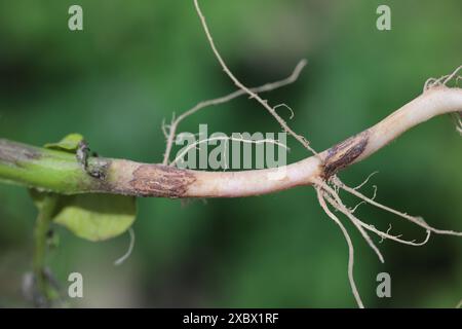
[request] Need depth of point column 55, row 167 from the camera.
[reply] Around 20.9 cm
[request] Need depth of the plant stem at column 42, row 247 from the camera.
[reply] Around 23.3 cm
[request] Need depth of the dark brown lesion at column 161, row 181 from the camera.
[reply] Around 21.3 cm
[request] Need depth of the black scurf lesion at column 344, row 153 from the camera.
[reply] Around 21.5 cm
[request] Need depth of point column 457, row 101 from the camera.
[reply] Around 21.8 cm
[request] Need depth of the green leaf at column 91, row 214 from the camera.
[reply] Around 22.7 cm
